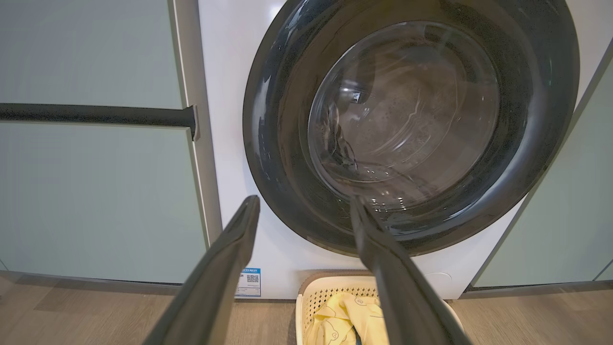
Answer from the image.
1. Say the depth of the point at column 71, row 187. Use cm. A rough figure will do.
39 cm.
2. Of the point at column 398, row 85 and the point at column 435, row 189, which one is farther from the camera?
The point at column 435, row 189.
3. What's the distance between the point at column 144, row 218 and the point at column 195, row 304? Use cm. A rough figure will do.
46 cm.
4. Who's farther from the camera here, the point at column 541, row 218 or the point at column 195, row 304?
The point at column 541, row 218.
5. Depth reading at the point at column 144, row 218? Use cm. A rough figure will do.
43 cm.
